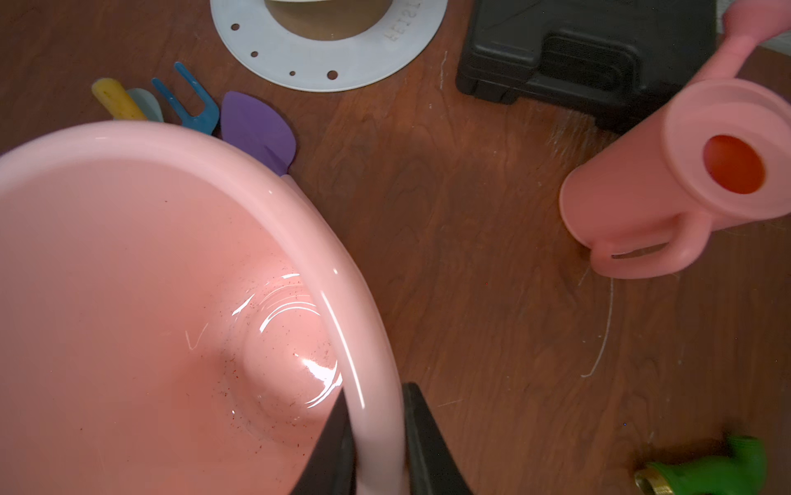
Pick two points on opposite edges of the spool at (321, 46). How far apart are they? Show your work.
Real span ≈ 24.1 cm
Edge pixels: (226, 46), (425, 46)
Span in the image = 425 - 226 = 199 px
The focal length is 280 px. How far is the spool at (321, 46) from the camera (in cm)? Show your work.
Depth = focal length · real span / span in the image = 280 · 24.1 / 199 = 33.9 cm
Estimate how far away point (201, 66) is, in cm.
33.3
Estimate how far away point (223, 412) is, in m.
0.155
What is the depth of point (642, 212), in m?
0.211
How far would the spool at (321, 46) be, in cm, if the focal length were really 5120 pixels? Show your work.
Depth = focal length · real span / span in the image = 5120 · 24.1 / 199 = 620.1 cm
